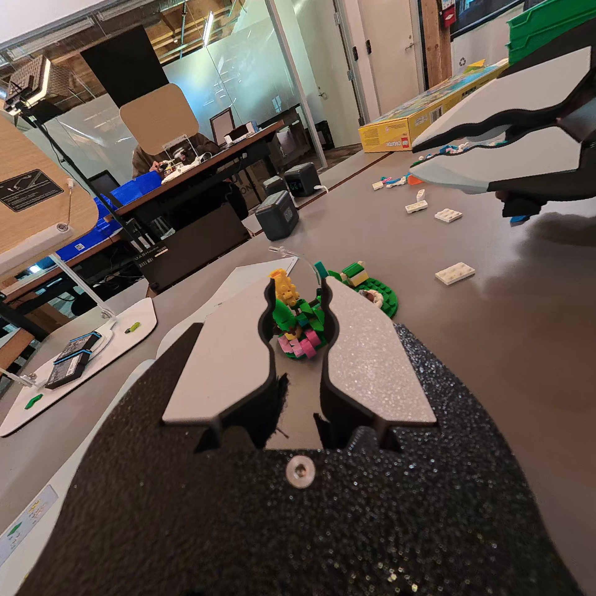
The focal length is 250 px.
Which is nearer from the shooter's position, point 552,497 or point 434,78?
point 552,497

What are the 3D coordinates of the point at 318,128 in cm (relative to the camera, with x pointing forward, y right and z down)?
(495.2, 39.6, -335.9)

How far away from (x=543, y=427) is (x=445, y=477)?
0.361 ft

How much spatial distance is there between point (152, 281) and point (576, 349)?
0.651 meters

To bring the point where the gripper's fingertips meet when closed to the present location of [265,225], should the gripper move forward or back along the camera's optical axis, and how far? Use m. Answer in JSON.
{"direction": "forward", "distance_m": 0.289}

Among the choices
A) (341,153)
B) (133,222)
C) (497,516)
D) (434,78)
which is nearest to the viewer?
(497,516)

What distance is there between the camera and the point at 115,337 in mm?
403

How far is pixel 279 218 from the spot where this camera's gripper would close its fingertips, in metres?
0.303

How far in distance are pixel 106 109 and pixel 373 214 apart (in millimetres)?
3897

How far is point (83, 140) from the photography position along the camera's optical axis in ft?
9.334

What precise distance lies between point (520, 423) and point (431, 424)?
0.102 metres

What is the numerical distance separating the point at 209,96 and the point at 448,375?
415.5 centimetres

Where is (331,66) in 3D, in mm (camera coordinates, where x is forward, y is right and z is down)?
(3948, 532, -3659)

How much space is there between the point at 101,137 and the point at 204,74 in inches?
56.48

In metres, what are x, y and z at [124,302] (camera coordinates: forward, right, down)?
(0.540, -0.373, 0.009)

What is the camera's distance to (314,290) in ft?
0.926

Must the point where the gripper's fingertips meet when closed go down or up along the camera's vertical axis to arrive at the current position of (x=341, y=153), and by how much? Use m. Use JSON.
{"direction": "up", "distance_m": 2.516}

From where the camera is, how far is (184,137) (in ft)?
4.680

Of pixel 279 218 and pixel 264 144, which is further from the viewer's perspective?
pixel 264 144

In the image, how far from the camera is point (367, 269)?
0.271 m

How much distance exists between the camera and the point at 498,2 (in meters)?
3.234

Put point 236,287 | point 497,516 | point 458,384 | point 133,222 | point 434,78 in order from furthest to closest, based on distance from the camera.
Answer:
point 434,78, point 133,222, point 236,287, point 458,384, point 497,516

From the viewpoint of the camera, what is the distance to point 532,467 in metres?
0.109

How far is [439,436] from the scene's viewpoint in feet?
0.195

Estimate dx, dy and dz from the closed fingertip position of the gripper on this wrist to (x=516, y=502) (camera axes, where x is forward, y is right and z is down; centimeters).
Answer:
(-9.5, 4.2, 4.9)

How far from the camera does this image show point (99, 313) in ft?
1.782

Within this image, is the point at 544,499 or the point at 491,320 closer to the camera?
the point at 544,499
